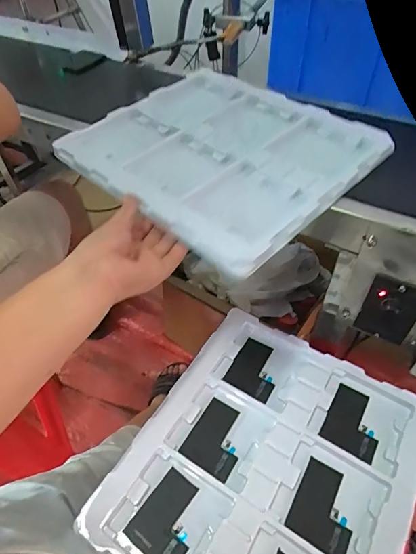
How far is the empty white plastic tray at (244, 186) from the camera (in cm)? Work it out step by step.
Endpoints: (53, 143), (393, 150)
Real size ≈ 40.3 cm
Apparent size = sqrt((393 - 53)^2 + (150 - 143)^2) = 340 px
Focal length ≈ 380 px
Distance from the camera = focal length * real size / apparent size = 380 * 40.3 / 340 = 45.0 cm
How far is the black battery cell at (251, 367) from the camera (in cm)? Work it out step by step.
Endpoints: (270, 347), (244, 393)
Real size ≈ 6.9 cm
Apparent size = sqrt((270 - 244)^2 + (393 - 347)^2) = 53 px
Distance from the camera = focal length * real size / apparent size = 380 * 6.9 / 53 = 49.5 cm
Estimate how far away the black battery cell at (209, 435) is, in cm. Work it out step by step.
Endpoints: (239, 412), (201, 468)
Real size ≈ 7.9 cm
Apparent size = sqrt((239 - 201)^2 + (468 - 412)^2) = 68 px
Distance from the camera = focal length * real size / apparent size = 380 * 7.9 / 68 = 44.1 cm
